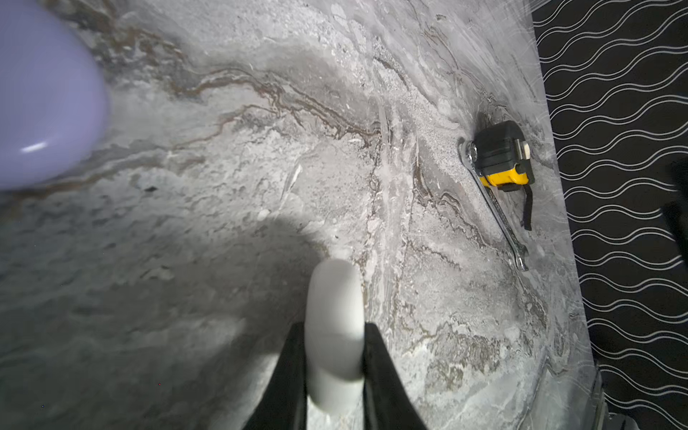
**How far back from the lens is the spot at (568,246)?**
445 mm

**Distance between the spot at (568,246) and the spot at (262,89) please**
583 mm

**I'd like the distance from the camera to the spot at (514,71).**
379 mm

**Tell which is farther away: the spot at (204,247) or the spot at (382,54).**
the spot at (382,54)

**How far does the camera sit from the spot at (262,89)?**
115 mm

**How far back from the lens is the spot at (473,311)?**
209 mm

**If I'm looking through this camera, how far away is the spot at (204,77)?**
100 mm

